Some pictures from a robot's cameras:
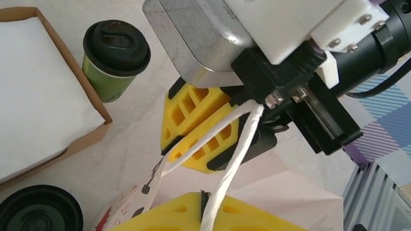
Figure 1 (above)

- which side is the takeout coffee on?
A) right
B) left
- B)
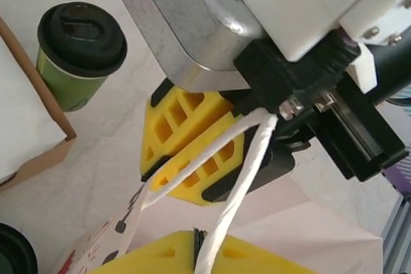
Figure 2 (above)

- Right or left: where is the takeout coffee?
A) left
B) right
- A)
